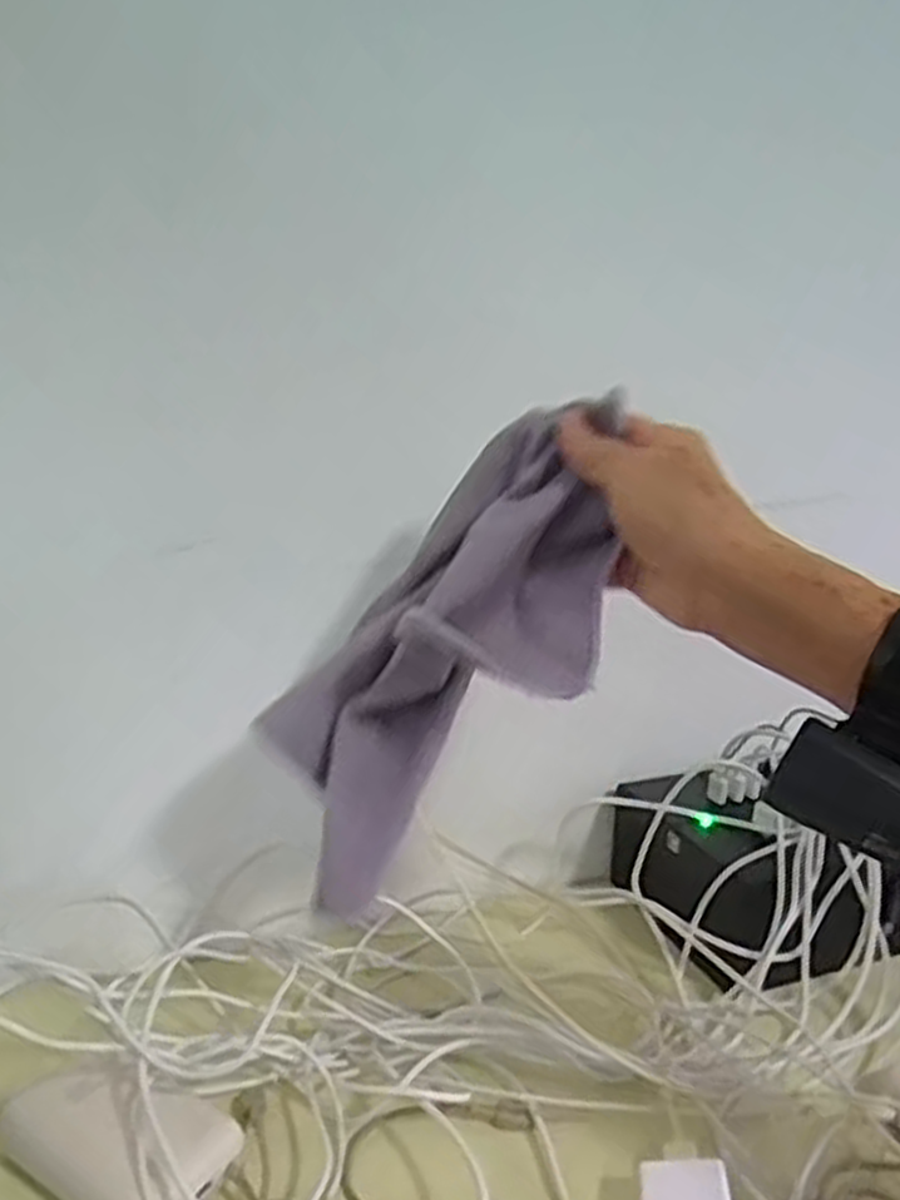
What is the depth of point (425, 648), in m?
0.414
